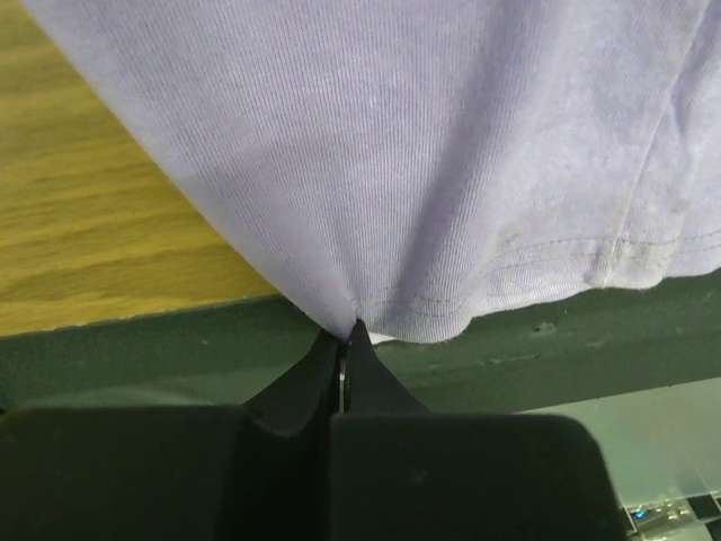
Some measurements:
pixel <159, 399> vs pixel <122, 267>, which is further away -> pixel <159, 399>
pixel <87, 414> vs pixel <344, 327>, which is further away -> pixel <344, 327>
pixel <39, 220> vs pixel <27, 345>, which is further away -> pixel <27, 345>
Estimate, in the real 3D scene, the distance from pixel <39, 220> to pixel <344, 327>. Answer in centimetres. -> roughly 8.1 cm
